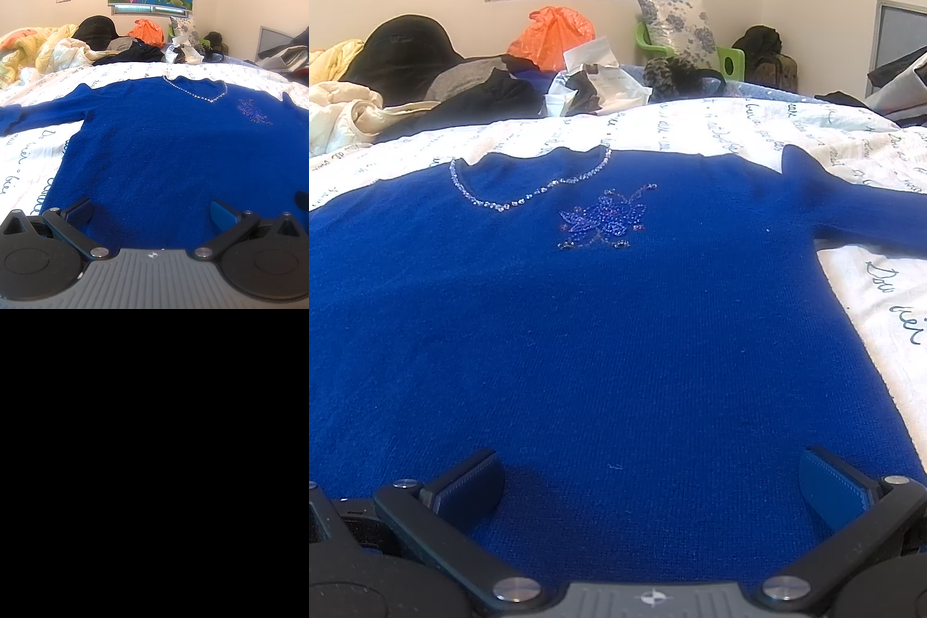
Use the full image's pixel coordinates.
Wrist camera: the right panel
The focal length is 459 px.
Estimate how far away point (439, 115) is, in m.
0.647
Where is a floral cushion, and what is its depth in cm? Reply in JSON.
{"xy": [681, 25], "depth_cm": 194.8}
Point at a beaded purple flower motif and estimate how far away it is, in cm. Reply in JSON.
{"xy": [604, 221], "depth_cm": 29.7}
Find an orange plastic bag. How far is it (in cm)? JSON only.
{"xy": [552, 32], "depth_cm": 122.7}
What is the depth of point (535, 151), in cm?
47.1
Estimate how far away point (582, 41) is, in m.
1.248
